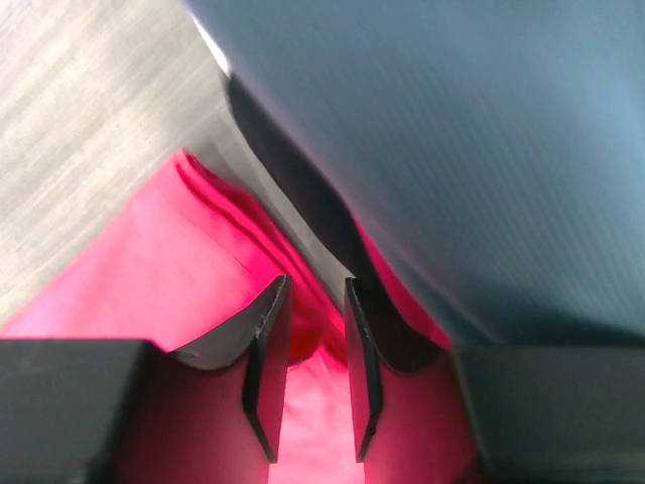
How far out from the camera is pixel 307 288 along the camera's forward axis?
0.17m

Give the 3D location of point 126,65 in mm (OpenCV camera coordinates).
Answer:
(-85, -76, 168)

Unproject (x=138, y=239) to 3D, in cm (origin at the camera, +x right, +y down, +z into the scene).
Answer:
(-8.5, -0.1, 18.0)

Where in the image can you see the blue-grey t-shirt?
[433,121]

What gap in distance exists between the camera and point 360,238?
0.14 m

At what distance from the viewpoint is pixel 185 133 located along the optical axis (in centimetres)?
17.1

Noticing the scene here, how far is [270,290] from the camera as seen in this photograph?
127 mm

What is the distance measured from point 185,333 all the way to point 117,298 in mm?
39

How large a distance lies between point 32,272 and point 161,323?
0.251 ft

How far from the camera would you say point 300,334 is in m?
0.17

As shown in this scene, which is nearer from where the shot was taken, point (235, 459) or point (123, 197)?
point (235, 459)

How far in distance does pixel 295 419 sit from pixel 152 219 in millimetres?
111

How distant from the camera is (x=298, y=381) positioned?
0.568 ft

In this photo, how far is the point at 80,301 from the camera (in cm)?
19.5

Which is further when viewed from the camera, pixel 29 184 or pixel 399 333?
pixel 29 184

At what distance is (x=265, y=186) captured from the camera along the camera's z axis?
0.559ft

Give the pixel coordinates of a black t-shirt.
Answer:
[292,192]

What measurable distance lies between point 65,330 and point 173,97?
0.13 metres

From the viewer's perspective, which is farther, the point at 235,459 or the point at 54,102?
the point at 54,102
